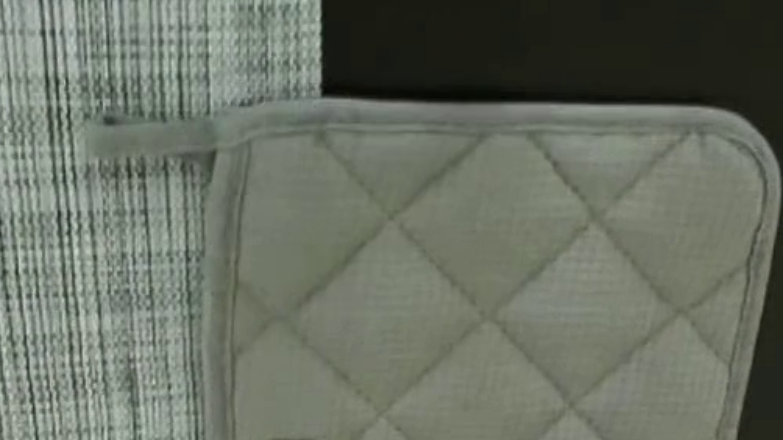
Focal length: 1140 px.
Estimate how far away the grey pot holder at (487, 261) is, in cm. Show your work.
Actual span: about 20.6 cm
Edges: (206, 373), (756, 327)
Span in pixels = sqrt((756 - 206)^2 + (373 - 327)^2) = 552 px
Distance = focal length * actual span / span in pixels = 1140 * 20.6 / 552 = 42.5 cm
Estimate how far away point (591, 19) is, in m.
0.379
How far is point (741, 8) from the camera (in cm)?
38.9
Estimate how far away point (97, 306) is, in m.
0.383
